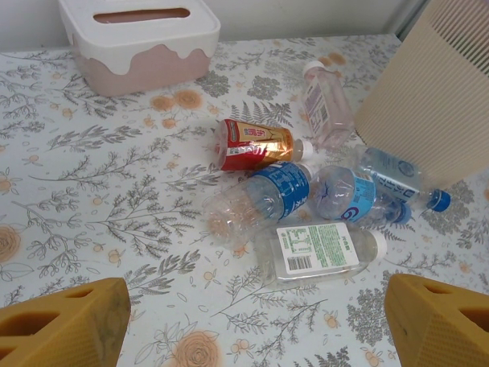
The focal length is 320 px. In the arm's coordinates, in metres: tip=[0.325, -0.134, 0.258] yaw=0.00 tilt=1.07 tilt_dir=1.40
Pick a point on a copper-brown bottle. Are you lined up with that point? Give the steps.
Copper-brown bottle: at (256, 144)
Spot straight below the gripper: (178, 359)
Error right in the image ≈ 0.063 m
Error up in the image ≈ 0.229 m
Image right, in the arm's axes = (cos(yaw), sin(yaw)) = (cos(0.00), sin(0.00)) = (1.000, 0.000)
Image up, in the arm's axes = (-sin(yaw), cos(yaw)) = (0.000, 1.000)
Move = error right × image right + error up × image up = 0.063 × (1.000, 0.000) + 0.229 × (0.000, 1.000) = (0.063, 0.229) m
New position = tip + move = (0.325, -0.134) + (0.063, 0.229) = (0.388, 0.095) m
Length of the move = √(0.063² + 0.229²) = 0.238 m
Lined up (within 0.02 m)? 0.238 ≥ 0.02, so no
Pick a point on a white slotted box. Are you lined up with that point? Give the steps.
White slotted box: at (137, 29)
Spot straight below the gripper: (178, 359)
Error right in the image ≈ -0.103 m
Error up in the image ≈ 0.352 m
Image right, in the arm's axes = (cos(yaw), sin(yaw)) = (cos(0.00), sin(0.00)) = (1.000, 0.000)
Image up, in the arm's axes = (-sin(yaw), cos(yaw)) = (0.000, 1.000)
Move = error right × image right + error up × image up = -0.103 × (1.000, 0.000) + 0.352 × (0.000, 1.000) = (-0.103, 0.352) m
New position = tip + move = (0.325, -0.134) + (-0.103, 0.352) = (0.222, 0.218) m
Length of the move = √((-0.103)² + 0.352²) = 0.367 m
Lined up (within 0.02 m)? 0.367 ≥ 0.02, so no
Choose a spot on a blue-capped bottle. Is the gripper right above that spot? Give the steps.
Blue-capped bottle: at (402, 181)
Spot straight below the gripper: (178, 359)
Error right in the image ≈ 0.278 m
Error up in the image ≈ 0.215 m
Image right, in the arm's axes = (cos(yaw), sin(yaw)) = (cos(0.00), sin(0.00)) = (1.000, 0.000)
Image up, in the arm's axes = (-sin(yaw), cos(yaw)) = (0.000, 1.000)
Move = error right × image right + error up × image up = 0.278 × (1.000, 0.000) + 0.215 × (0.000, 1.000) = (0.278, 0.215) m
New position = tip + move = (0.325, -0.134) + (0.278, 0.215) = (0.603, 0.081) m
Length of the move = √(0.278² + 0.215²) = 0.351 m
Lined up (within 0.02 m)? 0.351 ≥ 0.02, so no
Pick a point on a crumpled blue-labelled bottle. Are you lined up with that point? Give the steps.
Crumpled blue-labelled bottle: at (261, 198)
Spot straight below the gripper: (178, 359)
Error right in the image ≈ 0.067 m
Error up in the image ≈ 0.152 m
Image right, in the arm's axes = (cos(yaw), sin(yaw)) = (cos(0.00), sin(0.00)) = (1.000, 0.000)
Image up, in the arm's axes = (-sin(yaw), cos(yaw)) = (0.000, 1.000)
Move = error right × image right + error up × image up = 0.067 × (1.000, 0.000) + 0.152 × (0.000, 1.000) = (0.067, 0.152) m
New position = tip + move = (0.325, -0.134) + (0.067, 0.152) = (0.392, 0.018) m
Length of the move = √(0.067² + 0.152²) = 0.166 m
Lined up (within 0.02 m)? 0.166 ≥ 0.02, so no
